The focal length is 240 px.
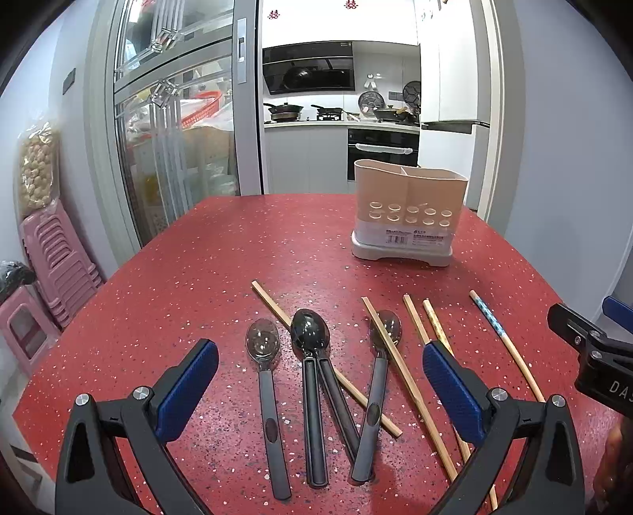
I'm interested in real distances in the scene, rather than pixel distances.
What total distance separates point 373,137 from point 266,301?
6.158ft

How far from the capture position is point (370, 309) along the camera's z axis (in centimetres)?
23.6

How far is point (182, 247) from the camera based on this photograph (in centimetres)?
39.8

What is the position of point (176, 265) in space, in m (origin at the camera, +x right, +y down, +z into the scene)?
(-0.230, -0.009, 0.346)

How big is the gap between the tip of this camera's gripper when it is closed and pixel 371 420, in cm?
8.2

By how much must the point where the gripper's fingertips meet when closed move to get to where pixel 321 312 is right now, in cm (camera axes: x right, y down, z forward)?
(0.2, 0.9, 12.7)

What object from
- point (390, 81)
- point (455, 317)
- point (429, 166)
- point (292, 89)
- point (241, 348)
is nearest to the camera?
point (241, 348)

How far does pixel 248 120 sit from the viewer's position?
54.7 cm

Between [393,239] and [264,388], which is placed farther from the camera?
[393,239]

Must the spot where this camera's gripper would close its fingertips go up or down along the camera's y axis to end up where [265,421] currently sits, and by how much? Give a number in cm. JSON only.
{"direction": "down", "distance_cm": 7.4}

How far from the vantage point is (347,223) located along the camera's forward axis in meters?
0.46

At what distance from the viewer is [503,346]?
19.8 centimetres

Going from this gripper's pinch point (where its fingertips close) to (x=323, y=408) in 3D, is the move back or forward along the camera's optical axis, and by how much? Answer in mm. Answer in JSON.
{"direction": "forward", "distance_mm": 37}

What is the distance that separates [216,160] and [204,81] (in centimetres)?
30.3

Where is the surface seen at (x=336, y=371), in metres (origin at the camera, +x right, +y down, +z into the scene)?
(0.014, 0.083, 0.190)

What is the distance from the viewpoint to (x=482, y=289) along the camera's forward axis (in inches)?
11.02

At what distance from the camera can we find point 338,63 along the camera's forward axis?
1704 mm

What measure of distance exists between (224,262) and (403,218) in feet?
0.86

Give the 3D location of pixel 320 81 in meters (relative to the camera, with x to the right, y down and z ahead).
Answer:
(0.013, -1.858, 1.867)

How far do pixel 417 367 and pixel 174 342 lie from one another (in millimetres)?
242

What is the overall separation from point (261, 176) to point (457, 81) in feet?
2.50

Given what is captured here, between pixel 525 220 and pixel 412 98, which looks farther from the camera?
pixel 412 98

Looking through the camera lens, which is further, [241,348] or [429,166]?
[429,166]

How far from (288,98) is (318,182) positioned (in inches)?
40.68

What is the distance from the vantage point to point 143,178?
73.3 cm

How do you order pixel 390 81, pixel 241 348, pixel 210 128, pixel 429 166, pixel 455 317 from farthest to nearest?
pixel 390 81
pixel 429 166
pixel 210 128
pixel 455 317
pixel 241 348

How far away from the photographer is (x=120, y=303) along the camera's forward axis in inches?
10.39
